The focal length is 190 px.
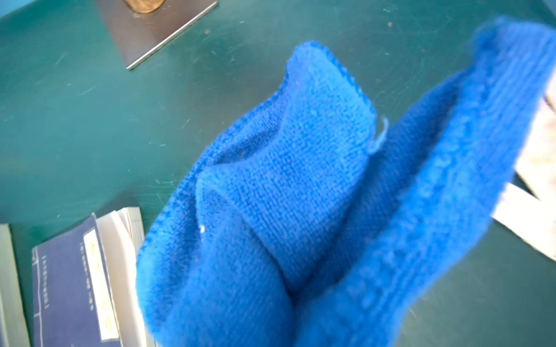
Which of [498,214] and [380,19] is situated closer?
[498,214]

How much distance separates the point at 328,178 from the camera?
6.4cm

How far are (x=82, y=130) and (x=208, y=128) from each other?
0.581 ft

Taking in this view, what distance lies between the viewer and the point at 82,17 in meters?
0.294

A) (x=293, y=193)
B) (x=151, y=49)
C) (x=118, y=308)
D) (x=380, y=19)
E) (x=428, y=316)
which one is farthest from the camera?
(x=151, y=49)

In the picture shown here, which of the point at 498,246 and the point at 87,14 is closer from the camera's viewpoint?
the point at 498,246

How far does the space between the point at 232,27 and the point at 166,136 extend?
157 mm

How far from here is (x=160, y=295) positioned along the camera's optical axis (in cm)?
7.7

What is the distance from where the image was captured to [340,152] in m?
0.064

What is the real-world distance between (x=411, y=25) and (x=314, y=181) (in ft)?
0.874

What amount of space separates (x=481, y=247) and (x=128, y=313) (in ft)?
1.113

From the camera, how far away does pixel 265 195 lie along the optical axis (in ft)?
0.212

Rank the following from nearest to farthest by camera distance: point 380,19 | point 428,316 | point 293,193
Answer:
point 293,193, point 428,316, point 380,19

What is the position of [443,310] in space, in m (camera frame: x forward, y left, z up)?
(0.169, -0.144, -0.114)

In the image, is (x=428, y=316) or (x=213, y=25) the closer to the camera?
(x=428, y=316)

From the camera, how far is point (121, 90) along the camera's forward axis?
25.9 centimetres

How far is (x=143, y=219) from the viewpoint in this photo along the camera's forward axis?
0.221 metres

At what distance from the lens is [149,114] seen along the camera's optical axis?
246 mm

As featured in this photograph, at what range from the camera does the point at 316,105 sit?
0.066 meters

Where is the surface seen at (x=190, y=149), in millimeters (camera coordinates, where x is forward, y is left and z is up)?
(229, 102, 22)

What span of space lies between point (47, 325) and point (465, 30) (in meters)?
0.535

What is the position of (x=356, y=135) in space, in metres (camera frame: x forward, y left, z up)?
(0.063, -0.026, 0.011)

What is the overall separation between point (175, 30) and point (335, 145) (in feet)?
1.007
